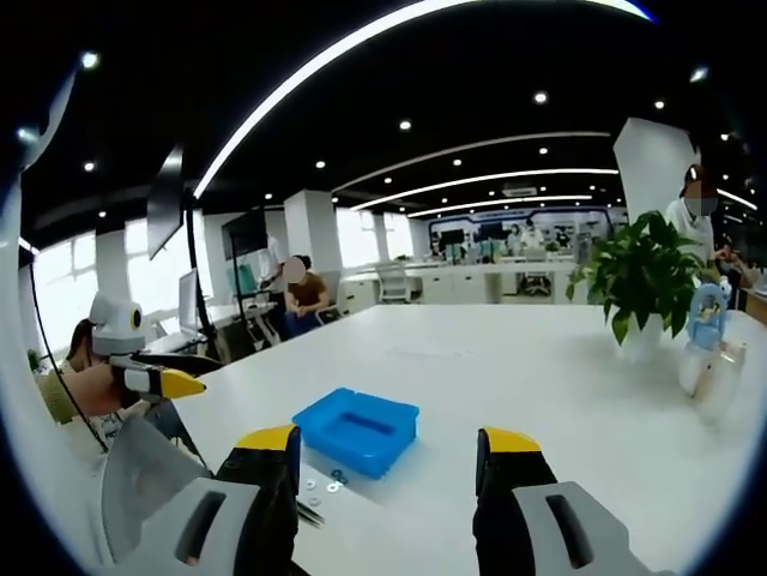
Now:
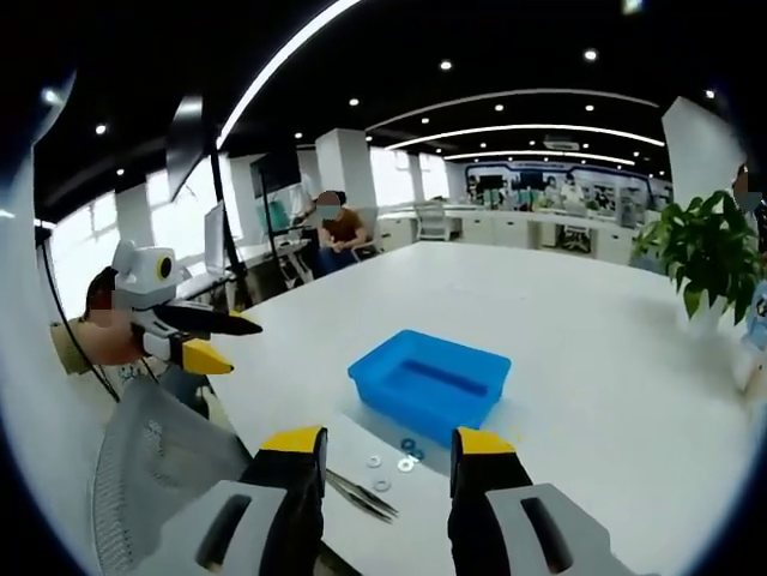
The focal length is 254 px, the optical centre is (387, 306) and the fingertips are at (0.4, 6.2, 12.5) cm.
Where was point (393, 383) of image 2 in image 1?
[331, 430]
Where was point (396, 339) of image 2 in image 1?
[333, 395]
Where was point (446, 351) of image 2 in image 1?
[371, 403]
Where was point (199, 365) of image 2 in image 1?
[175, 389]
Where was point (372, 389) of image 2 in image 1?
[312, 433]
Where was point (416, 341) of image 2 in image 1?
[349, 397]
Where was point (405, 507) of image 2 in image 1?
[332, 517]
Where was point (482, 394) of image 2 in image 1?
[391, 434]
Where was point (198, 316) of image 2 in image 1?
[171, 360]
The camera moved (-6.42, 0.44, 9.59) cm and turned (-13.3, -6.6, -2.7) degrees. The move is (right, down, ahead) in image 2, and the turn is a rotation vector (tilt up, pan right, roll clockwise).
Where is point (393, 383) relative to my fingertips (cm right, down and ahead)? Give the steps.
In image 1: (331, 430)
Lens distortion: too large to triangulate
Depth by eye ≈ 33.9 cm
Right of the camera ≈ 0.9 cm
Down from the camera ≈ 10.5 cm
Offset = (right, down, depth) - fingertips = (0.9, 10.5, 33.9) - (0.4, 6.2, 12.5) = (0.5, 4.3, 21.4) cm
Is that point where the fingertips would close? no
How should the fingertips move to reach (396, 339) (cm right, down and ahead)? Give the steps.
In image 1: (333, 395)
Lens distortion: too large to triangulate
Depth by eye ≈ 36.3 cm
Right of the camera = (x - centre x) × depth / focal length = (396 - 387) × 36.3 / 254 = 1.3 cm
Down from the camera = (y - centre y) × depth / focal length = (339 - 306) × 36.3 / 254 = 4.7 cm
Offset = (right, down, depth) - fingertips = (1.3, 4.7, 36.3) - (0.4, 6.2, 12.5) = (0.9, -1.5, 23.8) cm
Is that point where the fingertips would close? no
